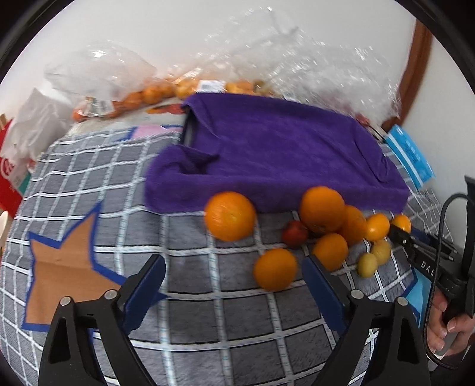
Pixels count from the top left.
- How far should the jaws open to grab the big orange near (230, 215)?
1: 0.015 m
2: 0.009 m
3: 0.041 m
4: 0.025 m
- 3: 0.041 m
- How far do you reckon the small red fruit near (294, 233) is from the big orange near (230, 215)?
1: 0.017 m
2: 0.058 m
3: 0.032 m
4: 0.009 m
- 2: 0.058 m
